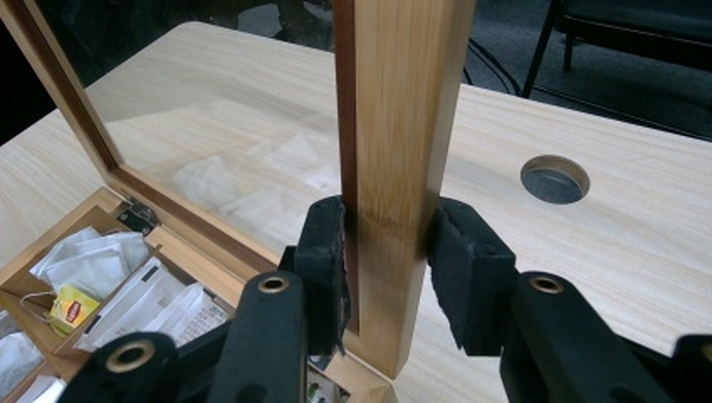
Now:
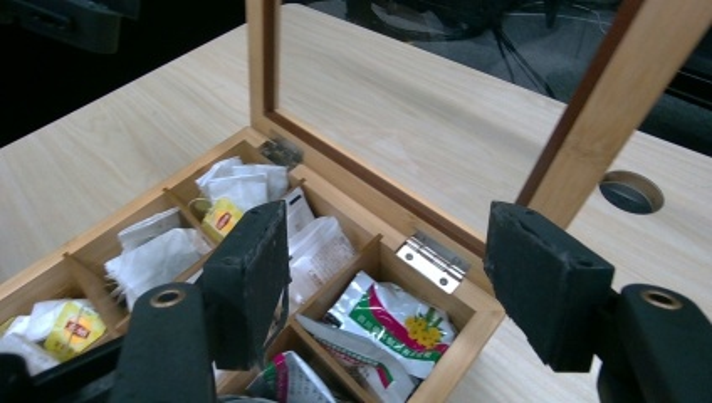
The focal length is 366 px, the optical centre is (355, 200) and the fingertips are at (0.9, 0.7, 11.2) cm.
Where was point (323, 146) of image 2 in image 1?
[171, 206]
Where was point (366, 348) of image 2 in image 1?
out of view
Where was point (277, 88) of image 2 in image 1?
[111, 142]
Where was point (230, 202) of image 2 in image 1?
[77, 288]
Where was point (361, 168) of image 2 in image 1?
[211, 227]
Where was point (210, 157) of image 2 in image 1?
[54, 234]
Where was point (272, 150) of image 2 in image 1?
[129, 212]
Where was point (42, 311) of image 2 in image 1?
out of view
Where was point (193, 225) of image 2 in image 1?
[29, 328]
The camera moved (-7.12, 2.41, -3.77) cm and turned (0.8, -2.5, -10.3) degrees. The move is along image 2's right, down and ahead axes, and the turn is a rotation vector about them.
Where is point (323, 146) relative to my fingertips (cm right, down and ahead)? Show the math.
In image 1: (171, 206)
Lens distortion: small
Corrected for the turn = (171, 206) rotated by (-0.8, 2.5, 10.3) degrees = (192, 180)
Shift in x = 192 - 323 = -131 px
Pixels from centre = 192 - 355 = -163 px
Depth = (focal length * move right - pixels from centre * move ahead) / shift = (366 * (-7.12) - (-163) * (-3.77)) / (-131) = (-2605.92 - 614.51) / (-131) = -3220.43 / (-131) = 24.6 cm
Right of the camera = (x - centre x) * depth / focal length = (323 - 355) * 24.6 / 366 = -2.2 cm
Down from the camera = (y - centre y) * depth / focal length = (146 - 200) * 24.6 / 366 = -3.6 cm
From the fingertips = (right, down, depth) - fingertips = (-2.2, -3.6, 24.6) - (0.9, 0.7, 11.2) = (-3.1, -4.3, 13.4) cm
Is that point where the fingertips would close? no
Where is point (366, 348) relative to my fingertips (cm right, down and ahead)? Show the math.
In image 1: out of view, so can't triangulate
Depth ≈ 18.4 cm
Right of the camera = (x - centre x) * depth / focal length = (366 - 355) * 18.4 / 366 = 0.6 cm
Down from the camera = (y - centre y) * depth / focal length = (348 - 200) * 18.4 / 366 = 7.4 cm
From the fingertips = (right, down, depth) - fingertips = (0.6, 7.4, 18.4) - (0.9, 0.7, 11.2) = (-0.3, 6.7, 7.2) cm
Is that point where the fingertips would close? no
